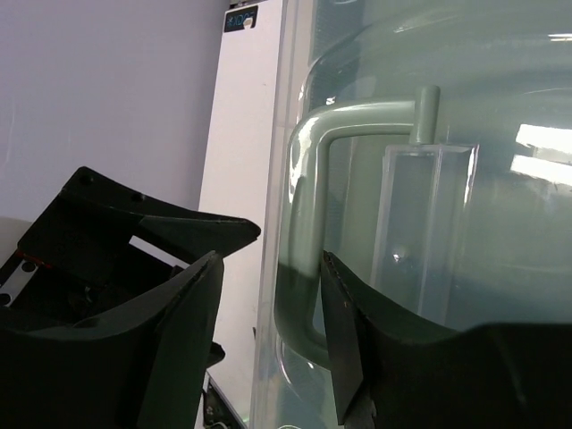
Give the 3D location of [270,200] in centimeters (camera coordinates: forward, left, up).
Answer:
(55.0, 2.5, 3.0)

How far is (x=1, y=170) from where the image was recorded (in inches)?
21.82

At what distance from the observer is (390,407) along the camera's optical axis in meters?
0.06

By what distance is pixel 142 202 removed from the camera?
21.2 centimetres

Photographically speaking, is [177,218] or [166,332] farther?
[177,218]

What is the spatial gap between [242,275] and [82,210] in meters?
0.41

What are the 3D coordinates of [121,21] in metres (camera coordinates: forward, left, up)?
(0.585, 0.279, 0.335)

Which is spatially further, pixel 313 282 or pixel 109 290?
pixel 109 290

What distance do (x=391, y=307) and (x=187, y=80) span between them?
0.70m

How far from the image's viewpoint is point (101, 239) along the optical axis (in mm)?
215

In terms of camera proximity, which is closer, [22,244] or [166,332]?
[166,332]

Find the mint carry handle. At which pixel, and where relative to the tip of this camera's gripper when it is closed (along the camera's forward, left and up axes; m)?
(303, 224), offset (0.001, -0.014, 0.014)

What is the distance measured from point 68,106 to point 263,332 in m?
0.49

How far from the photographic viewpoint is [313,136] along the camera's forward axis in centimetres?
14.7

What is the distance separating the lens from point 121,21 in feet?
1.92

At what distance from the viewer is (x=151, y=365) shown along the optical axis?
0.232ft

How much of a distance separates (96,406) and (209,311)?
0.07m

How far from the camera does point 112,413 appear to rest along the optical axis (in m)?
0.06
